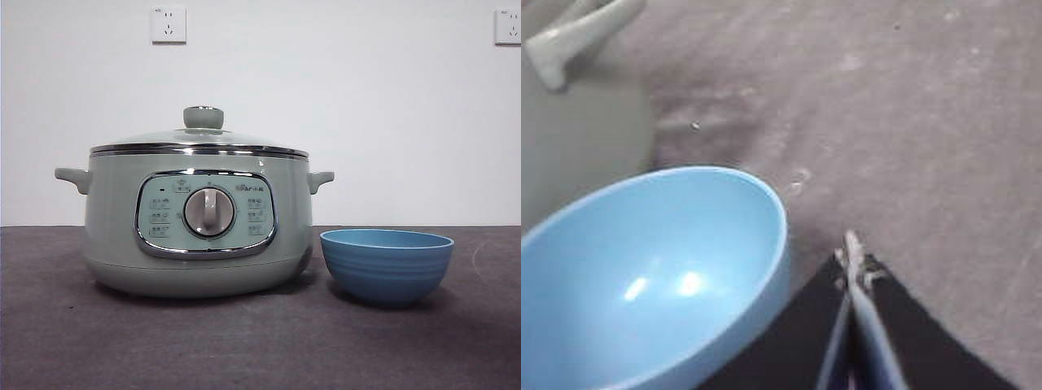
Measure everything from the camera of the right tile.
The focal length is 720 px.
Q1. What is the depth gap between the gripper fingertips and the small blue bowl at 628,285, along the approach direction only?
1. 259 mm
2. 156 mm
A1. 2

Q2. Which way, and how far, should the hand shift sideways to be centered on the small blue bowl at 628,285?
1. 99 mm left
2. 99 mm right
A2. 1

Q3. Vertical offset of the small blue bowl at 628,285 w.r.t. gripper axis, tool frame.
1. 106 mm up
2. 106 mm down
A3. 2

